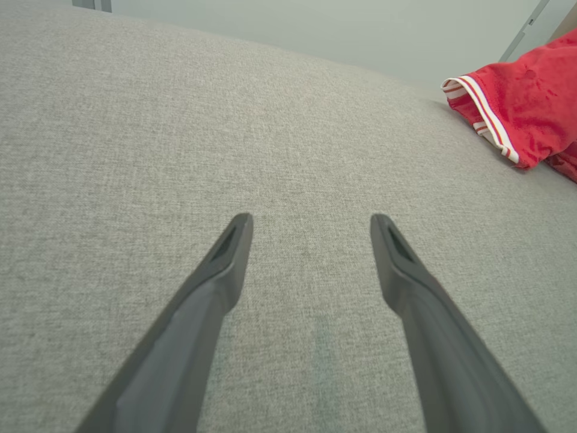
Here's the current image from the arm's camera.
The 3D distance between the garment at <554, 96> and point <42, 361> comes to 44 cm.
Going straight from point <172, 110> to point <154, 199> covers 7 cm.
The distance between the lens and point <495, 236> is 21 cm.
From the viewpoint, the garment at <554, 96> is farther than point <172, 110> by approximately 9 cm.
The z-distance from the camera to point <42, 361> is 10 cm.
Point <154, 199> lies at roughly 15 cm from the camera.
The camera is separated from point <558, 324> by 18 cm.
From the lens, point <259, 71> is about 26 cm away.
